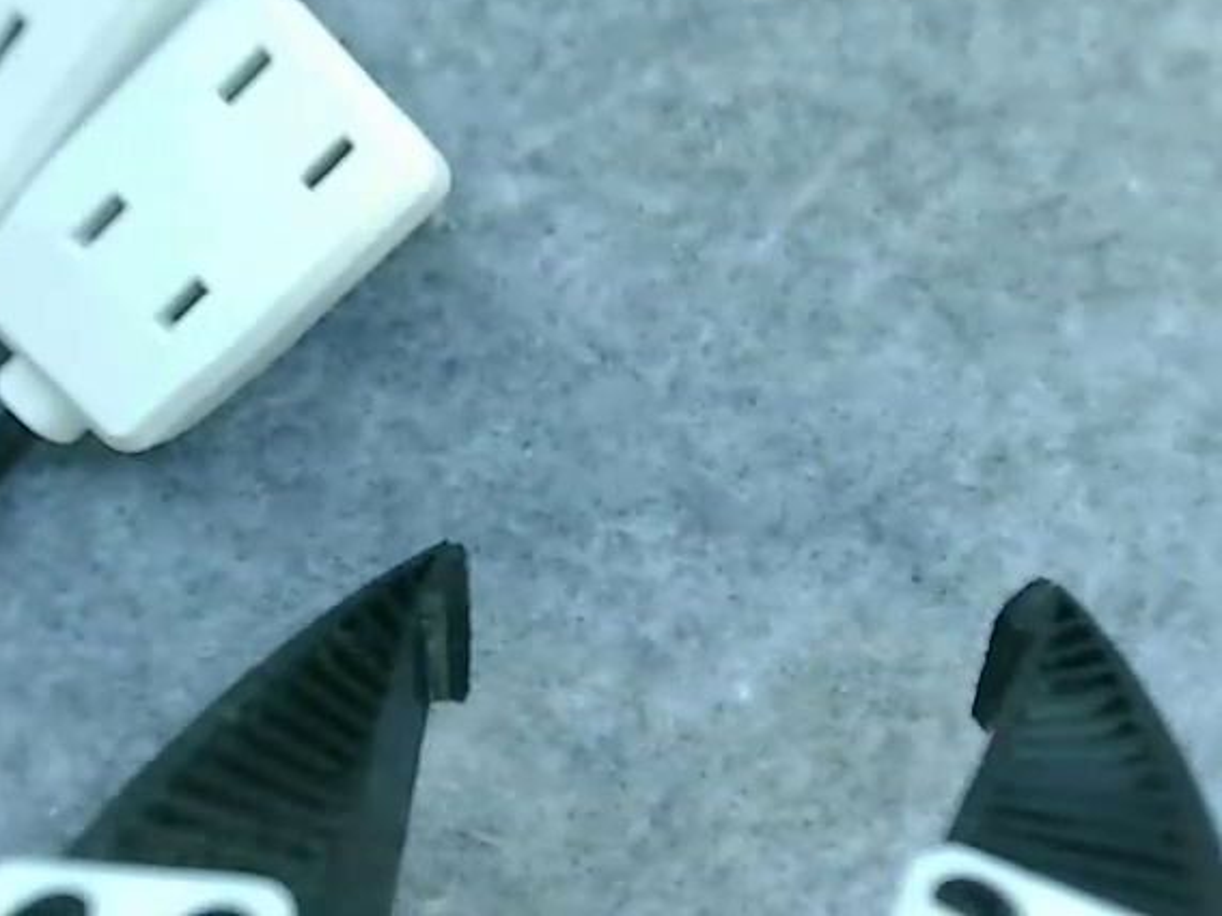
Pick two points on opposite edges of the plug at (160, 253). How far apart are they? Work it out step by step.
Real size: about 5.5 cm
Edge pixels: (4, 399), (360, 67)
Size in the image = sqrt((360 - 4)^2 + (399 - 67)^2) = 487 px
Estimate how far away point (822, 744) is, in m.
0.127
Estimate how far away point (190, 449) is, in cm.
12.1
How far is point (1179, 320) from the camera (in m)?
0.120
